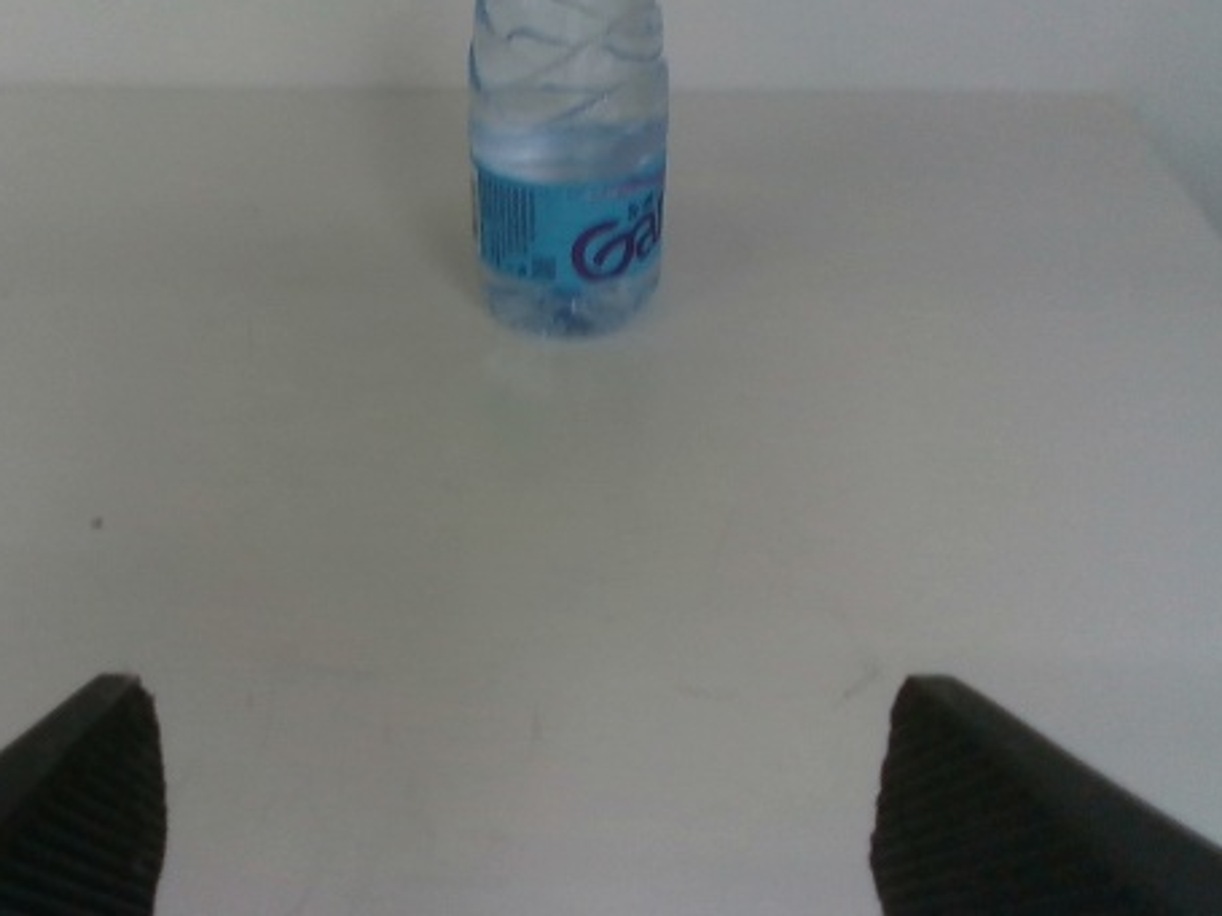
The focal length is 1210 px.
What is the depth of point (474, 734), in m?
0.290
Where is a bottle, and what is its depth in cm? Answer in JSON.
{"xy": [568, 149], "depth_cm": 39.1}
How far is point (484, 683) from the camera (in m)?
0.303
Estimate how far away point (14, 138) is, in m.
0.590
